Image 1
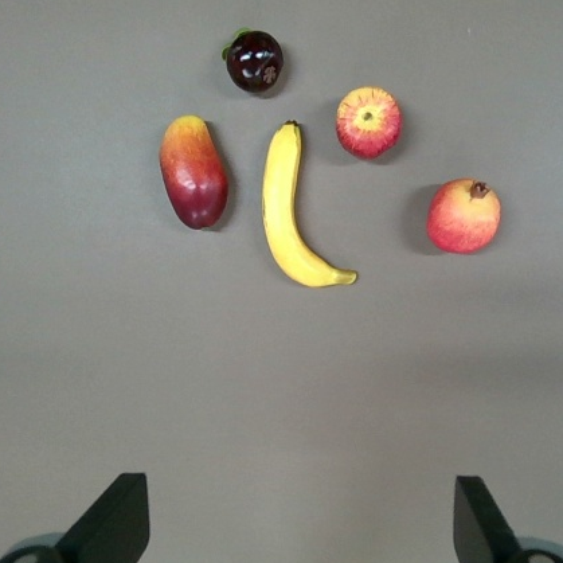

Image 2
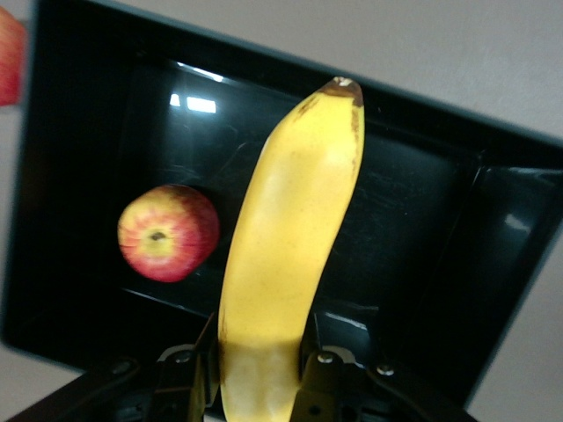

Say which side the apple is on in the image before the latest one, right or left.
Right.

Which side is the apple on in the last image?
Left.

